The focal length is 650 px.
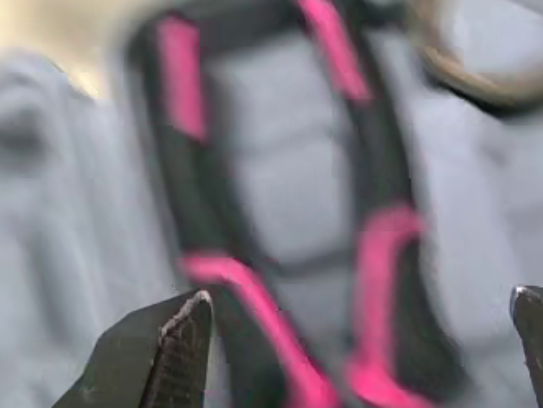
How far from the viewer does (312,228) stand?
151 millimetres

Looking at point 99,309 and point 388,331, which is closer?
point 388,331

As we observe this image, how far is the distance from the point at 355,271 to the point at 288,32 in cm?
6.0

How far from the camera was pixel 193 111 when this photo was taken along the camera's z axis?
0.505 ft

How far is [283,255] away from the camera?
15.2cm

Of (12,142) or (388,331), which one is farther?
(12,142)

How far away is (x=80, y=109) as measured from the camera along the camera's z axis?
15.8cm

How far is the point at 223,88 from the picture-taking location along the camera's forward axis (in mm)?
163

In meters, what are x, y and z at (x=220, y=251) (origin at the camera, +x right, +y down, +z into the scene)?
(-0.011, 0.011, 0.146)

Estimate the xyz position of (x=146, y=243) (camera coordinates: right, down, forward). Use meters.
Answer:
(-0.029, 0.009, 0.153)

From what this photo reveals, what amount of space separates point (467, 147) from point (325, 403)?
0.065m

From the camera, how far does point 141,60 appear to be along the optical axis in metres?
0.160

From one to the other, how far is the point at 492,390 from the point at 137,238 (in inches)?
3.45

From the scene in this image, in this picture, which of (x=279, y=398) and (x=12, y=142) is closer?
(x=279, y=398)

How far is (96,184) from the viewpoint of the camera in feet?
0.508

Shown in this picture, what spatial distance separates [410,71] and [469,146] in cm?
2.2

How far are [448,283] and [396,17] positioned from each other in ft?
0.204

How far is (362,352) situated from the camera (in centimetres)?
13.6

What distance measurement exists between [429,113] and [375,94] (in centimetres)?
1.4

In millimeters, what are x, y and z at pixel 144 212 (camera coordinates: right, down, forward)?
(-30, 2, 155)

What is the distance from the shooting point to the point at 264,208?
0.154 m
